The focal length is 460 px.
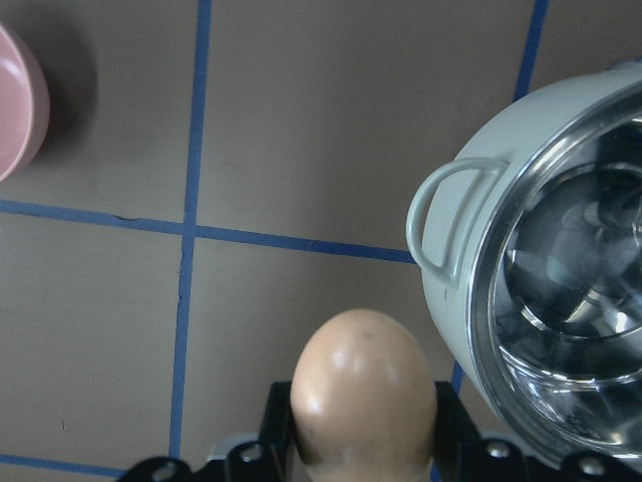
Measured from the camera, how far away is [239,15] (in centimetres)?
34.0

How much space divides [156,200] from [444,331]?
243 millimetres

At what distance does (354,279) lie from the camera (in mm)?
383

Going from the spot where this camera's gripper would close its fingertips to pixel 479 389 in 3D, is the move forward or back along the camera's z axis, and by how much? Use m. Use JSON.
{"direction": "forward", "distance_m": 0.110}

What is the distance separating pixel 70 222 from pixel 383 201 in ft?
0.835

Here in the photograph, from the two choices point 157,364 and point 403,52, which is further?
point 157,364

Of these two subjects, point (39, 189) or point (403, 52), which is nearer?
point (403, 52)

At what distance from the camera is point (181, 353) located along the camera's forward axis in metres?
0.402

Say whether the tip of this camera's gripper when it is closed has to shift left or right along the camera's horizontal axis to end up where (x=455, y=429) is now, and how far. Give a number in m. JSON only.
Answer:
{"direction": "right", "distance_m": 0.023}

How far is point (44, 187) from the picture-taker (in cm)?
37.1

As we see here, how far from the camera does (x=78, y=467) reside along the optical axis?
1.412 feet

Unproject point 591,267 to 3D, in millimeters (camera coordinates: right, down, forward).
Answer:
(194, 20, 337)

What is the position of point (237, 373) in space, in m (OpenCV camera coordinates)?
(-0.077, 0.116, 0.405)

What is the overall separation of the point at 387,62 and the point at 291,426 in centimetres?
28.4

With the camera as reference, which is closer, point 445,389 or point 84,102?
point 445,389

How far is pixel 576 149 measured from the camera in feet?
0.764

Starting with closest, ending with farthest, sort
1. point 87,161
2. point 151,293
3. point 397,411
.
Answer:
1. point 397,411
2. point 87,161
3. point 151,293

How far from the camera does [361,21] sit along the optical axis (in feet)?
1.112

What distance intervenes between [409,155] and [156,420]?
1.049 feet

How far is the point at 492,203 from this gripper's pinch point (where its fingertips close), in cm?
13.4

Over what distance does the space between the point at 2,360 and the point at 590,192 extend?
498mm

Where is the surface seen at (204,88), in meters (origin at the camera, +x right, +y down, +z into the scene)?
(-0.092, -0.115, 0.352)

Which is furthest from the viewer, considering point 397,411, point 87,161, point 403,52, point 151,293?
point 151,293

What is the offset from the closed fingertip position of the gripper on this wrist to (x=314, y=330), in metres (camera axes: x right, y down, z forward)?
(-0.021, 0.019, 0.234)

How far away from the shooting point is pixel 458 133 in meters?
0.355

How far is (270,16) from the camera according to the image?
34.0cm

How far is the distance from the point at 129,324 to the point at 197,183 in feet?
0.451
